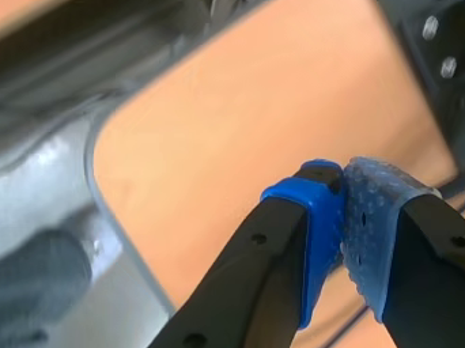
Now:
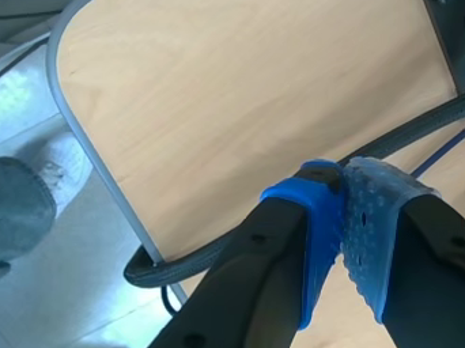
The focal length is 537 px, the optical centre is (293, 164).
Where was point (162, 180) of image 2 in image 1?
[188, 260]
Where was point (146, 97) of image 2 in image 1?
[172, 186]
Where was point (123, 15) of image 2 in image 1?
[151, 116]
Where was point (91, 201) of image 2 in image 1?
[119, 267]
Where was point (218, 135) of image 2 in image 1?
[238, 217]
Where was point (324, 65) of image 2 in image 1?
[332, 151]
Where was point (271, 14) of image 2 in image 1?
[282, 108]
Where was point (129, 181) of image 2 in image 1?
[159, 262]
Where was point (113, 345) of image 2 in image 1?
out of view
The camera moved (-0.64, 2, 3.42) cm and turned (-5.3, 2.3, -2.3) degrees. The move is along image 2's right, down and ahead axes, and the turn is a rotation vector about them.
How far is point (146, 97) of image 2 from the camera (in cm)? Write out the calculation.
Match in image 1: (172, 186)
Lens distortion: small
Corrected for the turn = (172, 186) rotated by (5.3, -2.3, 2.3) degrees = (149, 131)
Parallax in y = 131 - 97 = 34 px
Pixels from centre = 131 - 164 = -33 px
Depth = (focal length × move down - pixels from centre × move ahead) / parallax = (537 × 2 - (-33) × 3.42) / 34 = (1074 - (-112.86)) / 34 = 1186.86 / 34 = 34.9 cm
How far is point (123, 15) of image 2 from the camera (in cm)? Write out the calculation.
Match in image 1: (151, 116)
Lens distortion: small
Corrected for the turn = (151, 116) rotated by (5.3, -2.3, 2.3) degrees = (129, 58)
Parallax in y = 58 - 15 = 43 px
Pixels from centre = 58 - 164 = -106 px
Depth = (focal length × move down - pixels from centre × move ahead) / parallax = (537 × 2 - (-106) × 3.42) / 43 = (1074 - (-362.52)) / 43 = 1436.52 / 43 = 33.4 cm
